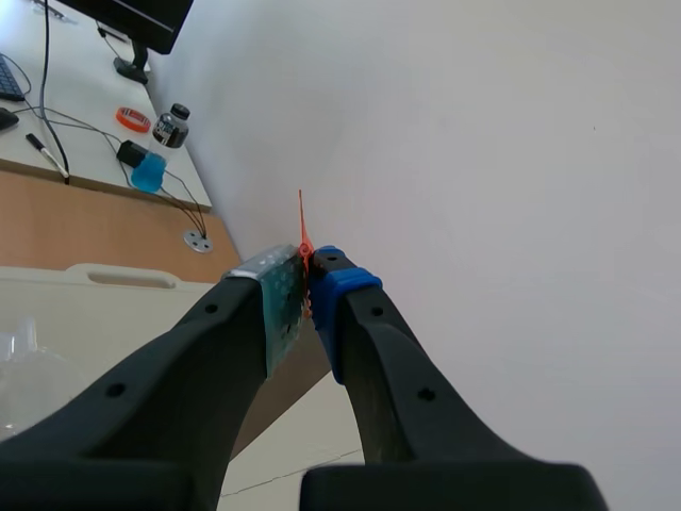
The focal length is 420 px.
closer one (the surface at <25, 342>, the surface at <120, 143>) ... surface at <25, 342>
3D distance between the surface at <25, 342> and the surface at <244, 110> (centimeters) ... 88.6
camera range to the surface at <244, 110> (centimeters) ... 108.9
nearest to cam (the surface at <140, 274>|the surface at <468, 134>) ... surface at <140, 274>
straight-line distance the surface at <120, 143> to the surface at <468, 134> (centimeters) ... 88.7
